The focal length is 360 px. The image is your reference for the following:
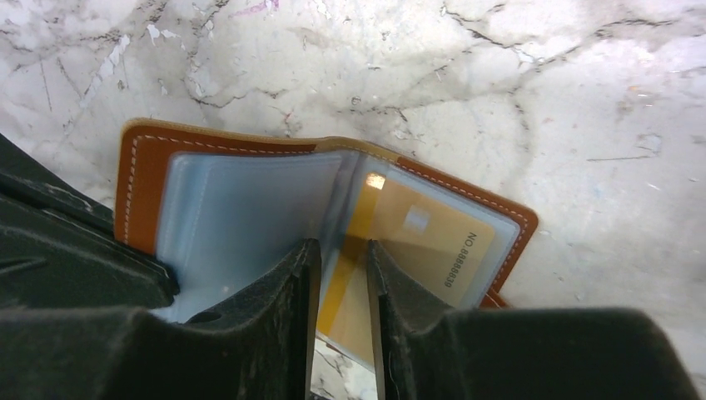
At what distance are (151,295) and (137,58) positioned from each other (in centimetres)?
13.5

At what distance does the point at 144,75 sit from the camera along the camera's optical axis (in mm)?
186

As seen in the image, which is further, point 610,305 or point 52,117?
point 52,117

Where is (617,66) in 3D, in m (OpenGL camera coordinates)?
(0.083, 0.043, -0.114)

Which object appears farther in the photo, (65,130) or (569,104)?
(65,130)

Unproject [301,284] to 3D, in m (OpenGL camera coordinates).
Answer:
(-0.015, -0.024, -0.103)

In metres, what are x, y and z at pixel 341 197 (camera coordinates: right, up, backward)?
(-0.006, 0.002, -0.151)

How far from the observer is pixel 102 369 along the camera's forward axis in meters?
0.031

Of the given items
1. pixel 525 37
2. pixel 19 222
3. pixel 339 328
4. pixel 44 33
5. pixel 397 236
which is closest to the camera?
pixel 19 222

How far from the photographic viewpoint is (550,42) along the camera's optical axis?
0.389 feet

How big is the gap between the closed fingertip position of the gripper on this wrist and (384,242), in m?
0.018

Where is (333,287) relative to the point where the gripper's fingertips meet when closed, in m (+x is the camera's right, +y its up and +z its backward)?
(-0.005, -0.021, -0.020)

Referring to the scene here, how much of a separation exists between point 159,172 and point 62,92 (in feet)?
0.572

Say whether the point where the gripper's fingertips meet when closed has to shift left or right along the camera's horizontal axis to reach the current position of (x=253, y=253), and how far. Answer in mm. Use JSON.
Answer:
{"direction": "left", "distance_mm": 32}

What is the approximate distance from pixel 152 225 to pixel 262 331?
6.4 cm

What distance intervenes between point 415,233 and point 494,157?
0.138 feet

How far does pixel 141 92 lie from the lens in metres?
0.190

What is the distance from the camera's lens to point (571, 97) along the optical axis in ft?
0.395

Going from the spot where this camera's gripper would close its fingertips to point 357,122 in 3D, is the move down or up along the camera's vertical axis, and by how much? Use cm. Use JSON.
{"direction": "up", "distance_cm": 5.2}

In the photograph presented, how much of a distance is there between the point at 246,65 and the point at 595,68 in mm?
136

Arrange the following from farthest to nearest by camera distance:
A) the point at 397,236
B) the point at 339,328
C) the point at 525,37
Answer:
1. the point at 339,328
2. the point at 397,236
3. the point at 525,37

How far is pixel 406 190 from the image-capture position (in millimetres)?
144

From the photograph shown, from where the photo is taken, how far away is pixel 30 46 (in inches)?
8.34

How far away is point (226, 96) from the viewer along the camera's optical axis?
17.1 centimetres

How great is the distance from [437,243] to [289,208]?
0.060 metres

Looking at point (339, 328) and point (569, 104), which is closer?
point (569, 104)

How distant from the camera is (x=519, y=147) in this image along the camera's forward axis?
0.428 feet
